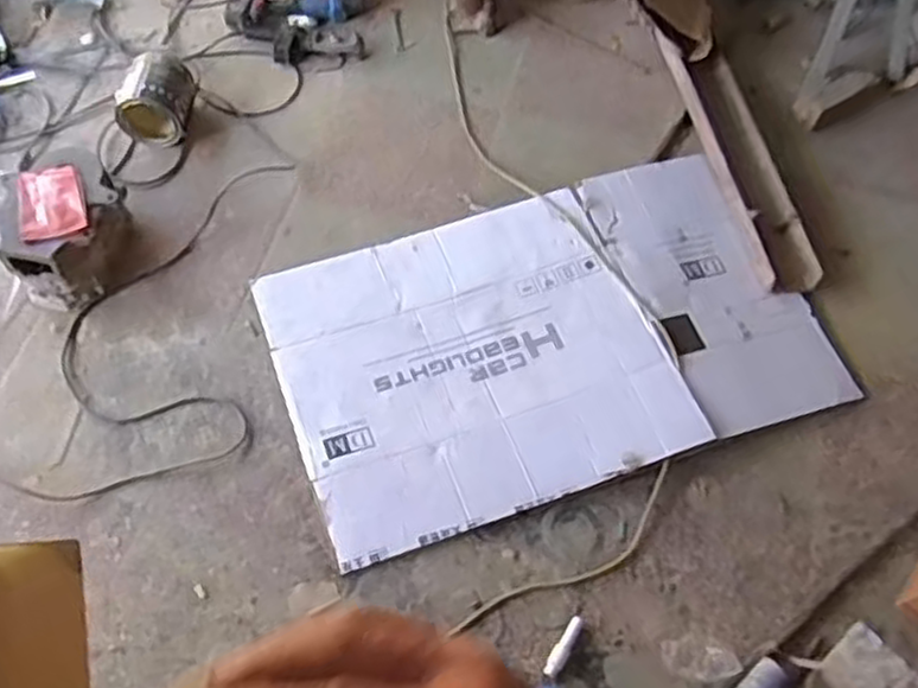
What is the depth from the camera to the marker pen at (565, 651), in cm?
146.1
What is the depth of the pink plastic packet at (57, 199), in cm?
170.2
